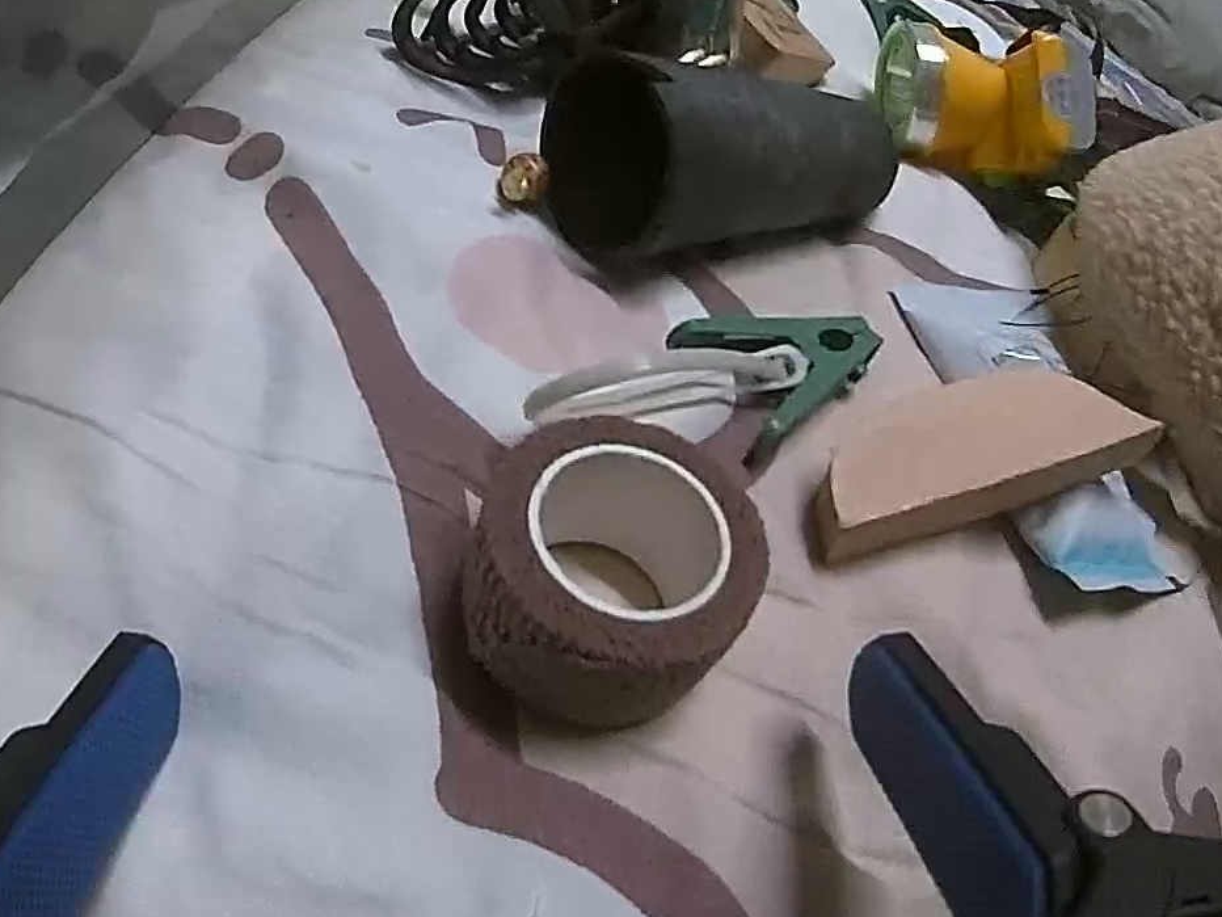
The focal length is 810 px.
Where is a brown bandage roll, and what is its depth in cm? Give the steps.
Pixel: (620, 552)
Endpoints: (536, 707), (678, 436)
Size in the image = √((678 − 536)² + (707 − 436)²) = 306 px
Actual size ≈ 4.5 cm
Depth = focal length × actual size ÷ size in the image = 810 × 4.5 ÷ 306 = 11.9 cm
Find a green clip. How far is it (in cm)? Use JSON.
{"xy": [839, 350], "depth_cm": 16.2}
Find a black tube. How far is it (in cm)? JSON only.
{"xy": [664, 155], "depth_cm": 15.3}
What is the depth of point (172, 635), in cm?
10.6
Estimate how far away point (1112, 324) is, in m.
0.18
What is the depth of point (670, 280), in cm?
17.7
